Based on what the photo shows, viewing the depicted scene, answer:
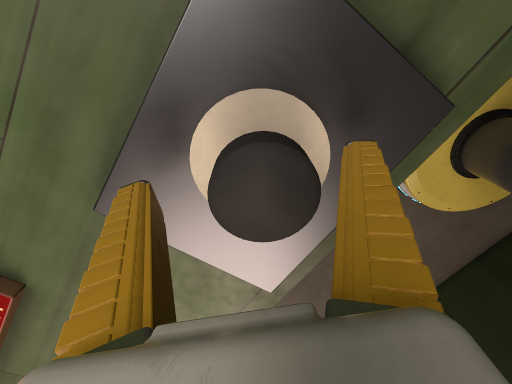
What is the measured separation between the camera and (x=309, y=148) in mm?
185

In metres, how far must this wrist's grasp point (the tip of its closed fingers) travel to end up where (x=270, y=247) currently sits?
0.086

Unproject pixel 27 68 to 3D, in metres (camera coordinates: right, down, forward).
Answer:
(-0.156, -0.084, 0.174)

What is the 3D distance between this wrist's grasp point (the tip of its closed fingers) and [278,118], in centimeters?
4.8

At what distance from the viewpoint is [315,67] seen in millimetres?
163

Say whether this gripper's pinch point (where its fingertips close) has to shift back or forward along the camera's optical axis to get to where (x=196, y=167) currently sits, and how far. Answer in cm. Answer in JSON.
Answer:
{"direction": "forward", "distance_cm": 2.2}

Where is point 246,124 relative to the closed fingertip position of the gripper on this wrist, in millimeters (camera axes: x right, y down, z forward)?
(-1, -39, 8)

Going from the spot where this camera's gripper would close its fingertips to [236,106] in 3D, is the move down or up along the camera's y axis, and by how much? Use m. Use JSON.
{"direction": "up", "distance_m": 0.049}

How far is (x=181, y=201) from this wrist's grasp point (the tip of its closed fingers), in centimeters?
6.8

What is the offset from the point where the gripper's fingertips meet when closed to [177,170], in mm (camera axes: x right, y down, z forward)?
(-54, -8, 24)

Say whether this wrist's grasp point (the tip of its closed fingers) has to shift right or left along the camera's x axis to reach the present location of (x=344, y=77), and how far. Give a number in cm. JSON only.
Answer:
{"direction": "right", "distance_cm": 6.3}

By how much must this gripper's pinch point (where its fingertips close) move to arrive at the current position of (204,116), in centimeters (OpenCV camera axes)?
(-3.0, -4.3, 0.5)

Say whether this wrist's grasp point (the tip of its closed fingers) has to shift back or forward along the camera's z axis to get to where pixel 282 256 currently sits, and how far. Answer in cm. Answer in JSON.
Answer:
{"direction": "forward", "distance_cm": 6.7}

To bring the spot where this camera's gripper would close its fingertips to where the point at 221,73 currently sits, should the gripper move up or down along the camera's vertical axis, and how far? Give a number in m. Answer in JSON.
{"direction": "up", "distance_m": 0.068}

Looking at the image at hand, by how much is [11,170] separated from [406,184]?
2.834ft

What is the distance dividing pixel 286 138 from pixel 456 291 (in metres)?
1.572

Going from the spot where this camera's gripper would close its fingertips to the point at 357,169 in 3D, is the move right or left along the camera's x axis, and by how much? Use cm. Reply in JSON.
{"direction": "right", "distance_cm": 5.3}

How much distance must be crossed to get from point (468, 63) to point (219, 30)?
0.573 feet

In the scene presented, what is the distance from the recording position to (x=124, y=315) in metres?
0.070

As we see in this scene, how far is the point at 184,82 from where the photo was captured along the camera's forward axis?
165 millimetres
